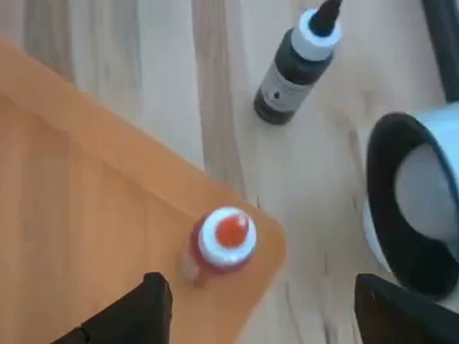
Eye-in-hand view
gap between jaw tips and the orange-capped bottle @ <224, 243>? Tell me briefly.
The gap is 8.8 cm.
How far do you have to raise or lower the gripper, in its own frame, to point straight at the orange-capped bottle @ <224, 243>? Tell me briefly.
Move the gripper 2.5 cm down.
